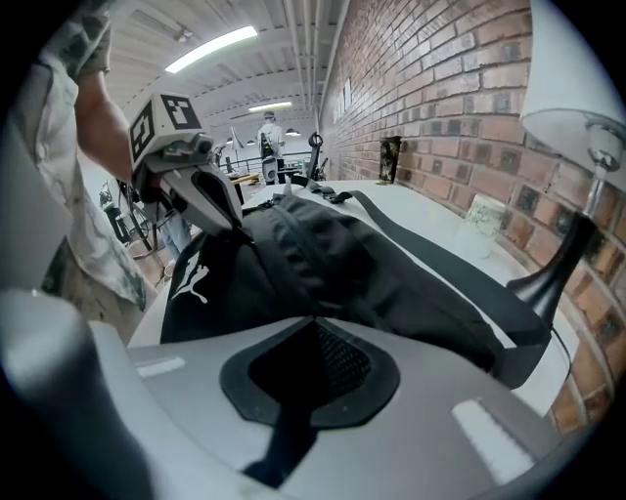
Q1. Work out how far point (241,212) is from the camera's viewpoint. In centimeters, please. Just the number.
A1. 18.4

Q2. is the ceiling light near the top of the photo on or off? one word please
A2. on

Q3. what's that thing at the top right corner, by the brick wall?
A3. a lamp with a white shade

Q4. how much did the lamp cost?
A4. can't tell from the photo

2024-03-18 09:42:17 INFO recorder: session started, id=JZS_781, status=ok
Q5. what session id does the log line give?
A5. it's JZS_781

